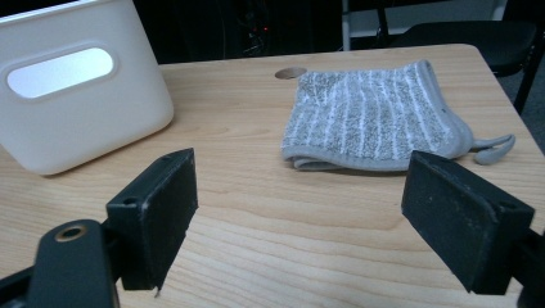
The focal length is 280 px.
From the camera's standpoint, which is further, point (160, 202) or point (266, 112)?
point (266, 112)

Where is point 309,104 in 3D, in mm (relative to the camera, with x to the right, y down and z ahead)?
(37, -50, 283)

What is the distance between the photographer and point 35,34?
236mm

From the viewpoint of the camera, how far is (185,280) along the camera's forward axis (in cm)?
17.2

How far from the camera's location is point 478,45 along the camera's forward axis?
79.6cm

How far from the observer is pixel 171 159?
8.9 cm

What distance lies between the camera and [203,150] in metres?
0.291

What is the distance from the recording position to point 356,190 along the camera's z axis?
20.8 cm

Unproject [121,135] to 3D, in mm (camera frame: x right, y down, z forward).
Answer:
(-169, -21, 312)

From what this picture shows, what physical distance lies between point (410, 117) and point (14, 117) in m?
0.358

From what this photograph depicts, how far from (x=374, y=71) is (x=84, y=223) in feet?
0.995

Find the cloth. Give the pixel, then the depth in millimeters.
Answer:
(375,118), 236 millimeters

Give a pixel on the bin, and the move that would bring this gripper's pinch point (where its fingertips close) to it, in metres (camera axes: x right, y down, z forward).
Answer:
(70, 84), offset (-0.204, -0.074, 0.155)

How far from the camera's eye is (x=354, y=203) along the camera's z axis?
19.9 cm

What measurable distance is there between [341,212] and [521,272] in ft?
0.434

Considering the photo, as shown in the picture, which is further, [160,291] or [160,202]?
[160,291]

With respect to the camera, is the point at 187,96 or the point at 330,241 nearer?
the point at 330,241

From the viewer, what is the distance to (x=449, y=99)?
0.933 ft

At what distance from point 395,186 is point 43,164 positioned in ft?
1.105
